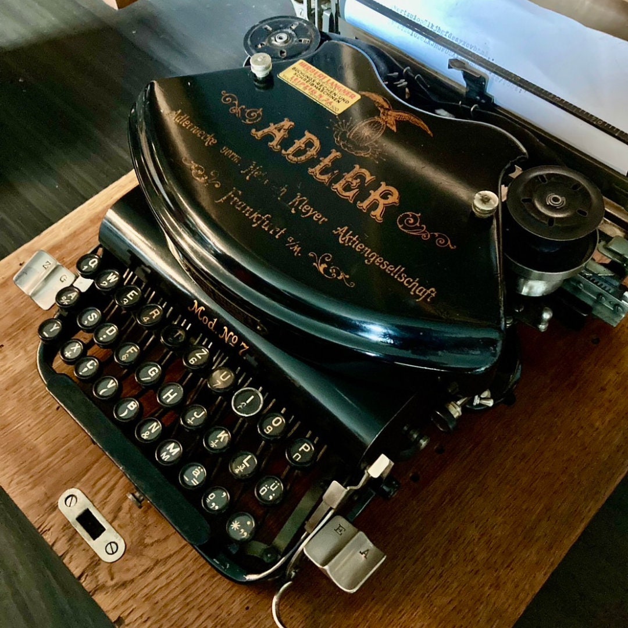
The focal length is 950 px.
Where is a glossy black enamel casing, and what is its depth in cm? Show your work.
Pixel: (337, 220)
Edge pixels: (142, 95), (503, 324)
Span in pixels = √((503 - 142)² + (324 - 95)²) = 428 px
Actual span ≈ 23.4 cm
Distance = focal length × actual span / span in pixels = 950 × 23.4 / 428 = 51.9 cm
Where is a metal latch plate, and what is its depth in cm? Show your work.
Pixel: (92, 525)
Edge pixels: (63, 492), (119, 557)
Span in pixels = √((119 - 63)² + (557 - 492)²) = 86 px
Actual span ≈ 5.2 cm
Distance = focal length × actual span / span in pixels = 950 × 5.2 / 86 = 57.4 cm
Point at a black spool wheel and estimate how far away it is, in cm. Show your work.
Pixel: (555, 203)
Edge pixels: (509, 193), (603, 213)
Span in pixels = √((603 - 509)² + (213 - 193)²) = 96 px
Actual span ≈ 4.9 cm
Distance = focal length × actual span / span in pixels = 950 × 4.9 / 96 = 48.5 cm
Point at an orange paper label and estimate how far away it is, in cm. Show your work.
Pixel: (320, 86)
Edge pixels: (286, 68), (352, 104)
Span in pixels = √((352 - 286)² + (104 - 68)²) = 75 px
Actual span ≈ 4.4 cm
Distance = focal length × actual span / span in pixels = 950 × 4.4 / 75 = 55.7 cm
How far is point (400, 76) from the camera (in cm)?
58.6
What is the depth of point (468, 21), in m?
0.56
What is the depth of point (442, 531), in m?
0.57
